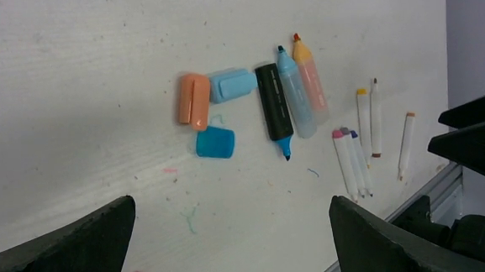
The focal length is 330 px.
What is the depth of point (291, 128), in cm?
33.3
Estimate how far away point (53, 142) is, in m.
0.208
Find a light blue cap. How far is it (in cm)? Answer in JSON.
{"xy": [231, 83], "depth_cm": 27.8}
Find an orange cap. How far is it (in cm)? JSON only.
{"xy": [192, 100], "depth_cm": 25.6}
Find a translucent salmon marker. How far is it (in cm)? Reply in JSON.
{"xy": [303, 56], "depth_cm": 34.3}
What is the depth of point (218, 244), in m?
0.303
